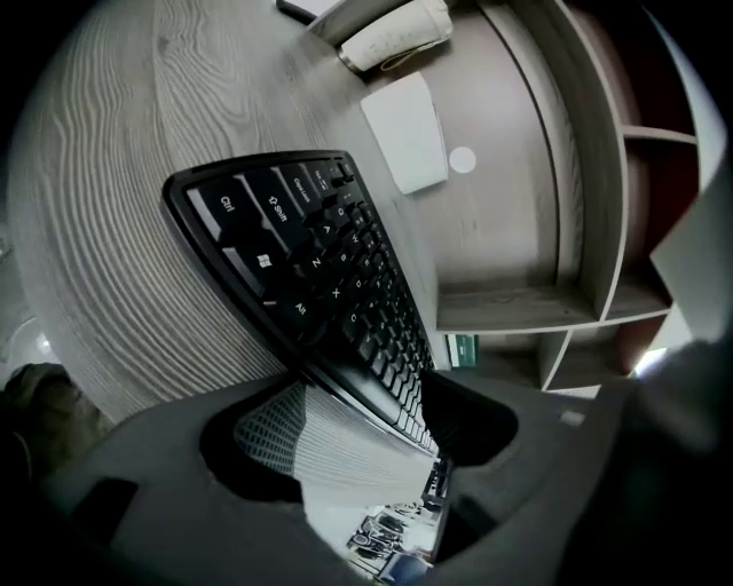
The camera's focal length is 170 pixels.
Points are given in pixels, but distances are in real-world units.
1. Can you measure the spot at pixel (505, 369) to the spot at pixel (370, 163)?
~23.6 in
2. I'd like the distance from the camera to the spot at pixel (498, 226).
~11.1 in
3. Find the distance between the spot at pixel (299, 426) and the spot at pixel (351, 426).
~3.2 in
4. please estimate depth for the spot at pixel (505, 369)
~15.8 in
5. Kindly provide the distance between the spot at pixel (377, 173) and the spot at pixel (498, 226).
~10.3 in
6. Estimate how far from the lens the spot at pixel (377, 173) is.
~7.9 in
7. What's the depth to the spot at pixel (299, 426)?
~2.8 in
